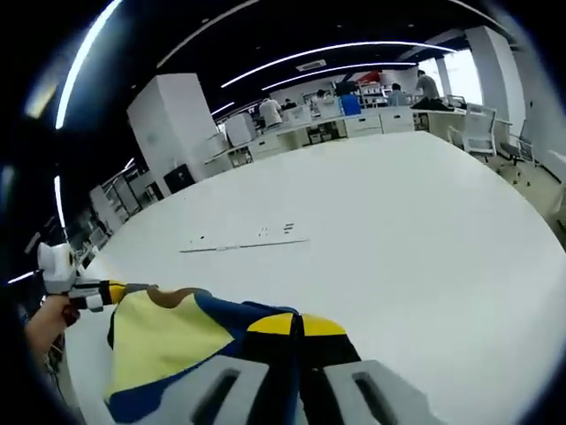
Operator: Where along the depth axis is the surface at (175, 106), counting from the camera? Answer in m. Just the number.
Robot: 1.93
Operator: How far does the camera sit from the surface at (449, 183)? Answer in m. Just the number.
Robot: 0.25
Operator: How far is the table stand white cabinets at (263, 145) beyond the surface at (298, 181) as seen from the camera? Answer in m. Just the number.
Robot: 1.58
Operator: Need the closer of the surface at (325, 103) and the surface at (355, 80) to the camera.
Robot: surface at (325, 103)
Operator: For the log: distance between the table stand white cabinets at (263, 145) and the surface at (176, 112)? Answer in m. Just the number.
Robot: 1.56
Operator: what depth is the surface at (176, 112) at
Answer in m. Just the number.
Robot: 1.96
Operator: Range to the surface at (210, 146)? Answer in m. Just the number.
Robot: 2.18
